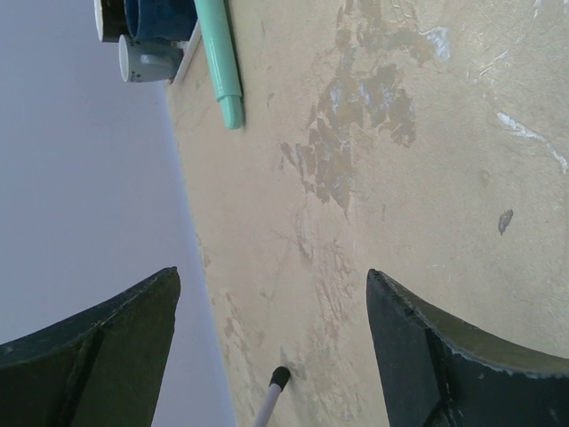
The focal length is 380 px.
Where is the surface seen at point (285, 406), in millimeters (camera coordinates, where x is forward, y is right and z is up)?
(464, 2, -237)

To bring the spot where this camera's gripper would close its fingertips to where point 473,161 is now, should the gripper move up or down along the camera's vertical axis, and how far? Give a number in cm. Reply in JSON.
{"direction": "up", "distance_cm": 5.5}

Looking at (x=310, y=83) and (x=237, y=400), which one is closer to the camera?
(x=310, y=83)

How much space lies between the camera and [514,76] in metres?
0.19

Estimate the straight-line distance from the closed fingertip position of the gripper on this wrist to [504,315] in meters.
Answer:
0.14

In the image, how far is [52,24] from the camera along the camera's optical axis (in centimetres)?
73.1

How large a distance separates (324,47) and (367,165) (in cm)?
10.8

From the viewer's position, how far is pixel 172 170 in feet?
2.48

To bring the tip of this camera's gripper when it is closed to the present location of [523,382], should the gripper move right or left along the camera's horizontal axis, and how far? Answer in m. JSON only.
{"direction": "right", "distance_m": 0.037}

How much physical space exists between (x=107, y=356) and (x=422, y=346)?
7.3 centimetres

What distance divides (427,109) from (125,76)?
0.51 meters

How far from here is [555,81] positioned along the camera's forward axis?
17.4 cm

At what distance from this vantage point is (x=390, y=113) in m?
0.26

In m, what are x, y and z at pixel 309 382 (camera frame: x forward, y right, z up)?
(0.405, 0.027, -0.181)

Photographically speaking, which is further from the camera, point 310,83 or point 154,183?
point 154,183

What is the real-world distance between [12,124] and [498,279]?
2.463 ft

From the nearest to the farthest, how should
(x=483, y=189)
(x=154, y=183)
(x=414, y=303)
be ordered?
(x=414, y=303)
(x=483, y=189)
(x=154, y=183)

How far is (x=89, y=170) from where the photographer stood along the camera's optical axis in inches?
26.99

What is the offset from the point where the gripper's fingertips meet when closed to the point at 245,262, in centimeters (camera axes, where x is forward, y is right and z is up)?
(36.6, -4.7, -4.1)

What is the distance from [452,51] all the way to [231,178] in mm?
349

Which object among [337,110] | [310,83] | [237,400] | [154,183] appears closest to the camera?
[337,110]

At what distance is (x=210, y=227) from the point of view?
61.8 centimetres

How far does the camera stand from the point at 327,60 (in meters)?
0.31

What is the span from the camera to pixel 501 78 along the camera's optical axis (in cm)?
19.5

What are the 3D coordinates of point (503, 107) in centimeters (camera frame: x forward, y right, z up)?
(19.6, 11.5, 5.6)

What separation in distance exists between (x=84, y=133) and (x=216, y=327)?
42.4cm

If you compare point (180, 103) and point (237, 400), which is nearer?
point (237, 400)
